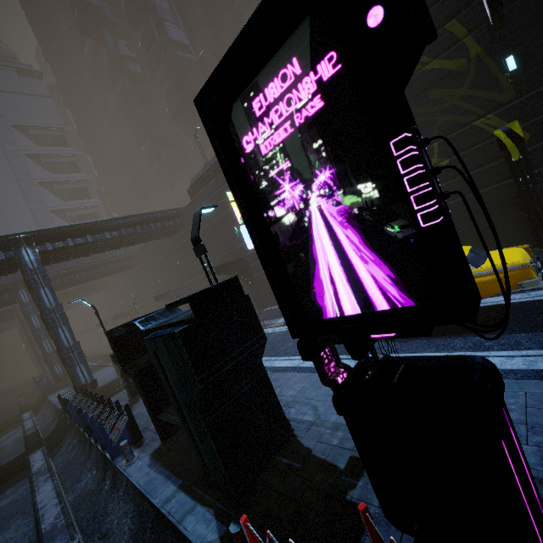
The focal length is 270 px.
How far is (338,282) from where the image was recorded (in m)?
2.87

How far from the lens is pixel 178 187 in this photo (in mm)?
51875

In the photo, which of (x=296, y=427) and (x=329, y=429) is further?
(x=296, y=427)

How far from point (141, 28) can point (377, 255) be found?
58072 mm

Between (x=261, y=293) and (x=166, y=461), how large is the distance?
56.1ft

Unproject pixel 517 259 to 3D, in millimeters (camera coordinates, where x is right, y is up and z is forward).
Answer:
(5912, 296, 6535)

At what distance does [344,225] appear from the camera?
8.66ft

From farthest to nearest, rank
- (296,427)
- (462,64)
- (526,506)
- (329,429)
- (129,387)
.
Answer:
(129,387) → (462,64) → (296,427) → (329,429) → (526,506)

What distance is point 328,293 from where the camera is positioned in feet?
9.86

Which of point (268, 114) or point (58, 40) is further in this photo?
point (58, 40)

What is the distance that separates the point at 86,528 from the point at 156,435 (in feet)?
8.52

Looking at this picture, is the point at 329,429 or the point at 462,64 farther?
the point at 462,64

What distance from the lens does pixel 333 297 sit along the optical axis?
117 inches

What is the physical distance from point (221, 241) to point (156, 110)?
37475 millimetres

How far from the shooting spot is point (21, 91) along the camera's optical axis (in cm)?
5575

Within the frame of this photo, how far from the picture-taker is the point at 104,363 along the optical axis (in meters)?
31.2

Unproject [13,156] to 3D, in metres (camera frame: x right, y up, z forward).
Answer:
(-49.69, 22.11, 52.22)

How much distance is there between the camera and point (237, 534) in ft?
12.6

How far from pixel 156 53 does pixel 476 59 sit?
44749mm

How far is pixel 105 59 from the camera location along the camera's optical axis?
183 feet

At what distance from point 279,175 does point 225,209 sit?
21228 millimetres

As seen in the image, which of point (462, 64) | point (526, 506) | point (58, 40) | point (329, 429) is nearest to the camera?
point (526, 506)

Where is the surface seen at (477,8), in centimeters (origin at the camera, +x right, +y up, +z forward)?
(796, 1016, 1051)
